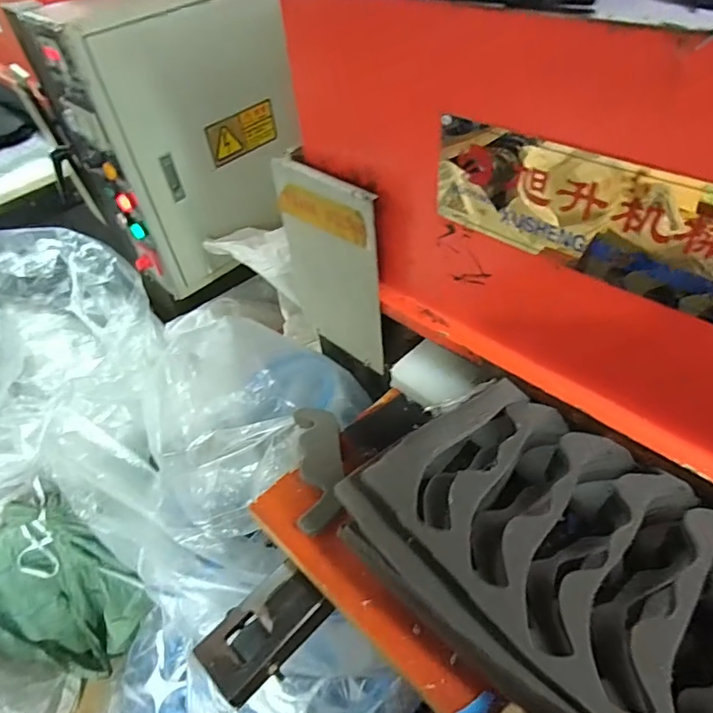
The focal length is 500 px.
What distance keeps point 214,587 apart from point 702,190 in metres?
0.680

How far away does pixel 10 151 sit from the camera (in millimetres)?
1230

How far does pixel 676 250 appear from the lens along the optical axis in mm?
372

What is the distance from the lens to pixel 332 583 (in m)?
0.498

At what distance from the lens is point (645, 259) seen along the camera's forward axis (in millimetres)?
393

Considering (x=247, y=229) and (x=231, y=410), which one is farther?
(x=247, y=229)

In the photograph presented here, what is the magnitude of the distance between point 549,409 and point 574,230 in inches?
8.03

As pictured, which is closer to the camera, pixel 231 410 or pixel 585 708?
pixel 585 708

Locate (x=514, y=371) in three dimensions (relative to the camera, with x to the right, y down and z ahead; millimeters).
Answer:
(175, 16, 555)

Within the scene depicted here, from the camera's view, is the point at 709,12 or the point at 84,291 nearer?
the point at 709,12

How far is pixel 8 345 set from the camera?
1077 mm

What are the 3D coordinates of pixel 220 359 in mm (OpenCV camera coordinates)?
(-195, 4, 716)

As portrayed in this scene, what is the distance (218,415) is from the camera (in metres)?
0.709

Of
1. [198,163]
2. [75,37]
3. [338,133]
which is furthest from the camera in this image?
[198,163]

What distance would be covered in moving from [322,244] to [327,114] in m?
0.159

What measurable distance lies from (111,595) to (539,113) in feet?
4.177

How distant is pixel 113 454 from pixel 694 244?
677mm

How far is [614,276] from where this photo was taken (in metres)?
0.423

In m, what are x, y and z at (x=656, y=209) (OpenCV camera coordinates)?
(0.220, -0.108, 0.366)

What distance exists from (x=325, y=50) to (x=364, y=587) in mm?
534

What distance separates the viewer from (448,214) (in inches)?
20.08

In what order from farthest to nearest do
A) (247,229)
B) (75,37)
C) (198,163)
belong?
(247,229)
(198,163)
(75,37)

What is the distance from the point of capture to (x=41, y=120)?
983mm
